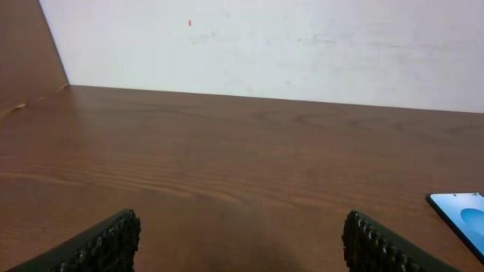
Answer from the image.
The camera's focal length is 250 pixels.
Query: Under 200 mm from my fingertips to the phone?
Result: No
